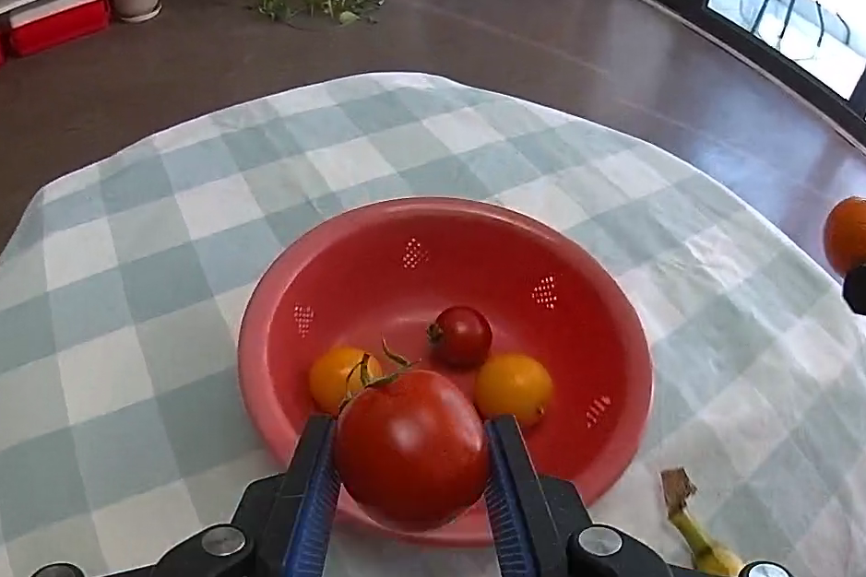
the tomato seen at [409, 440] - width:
0.03 m
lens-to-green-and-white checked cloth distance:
0.27 m
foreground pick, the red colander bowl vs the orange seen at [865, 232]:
The orange
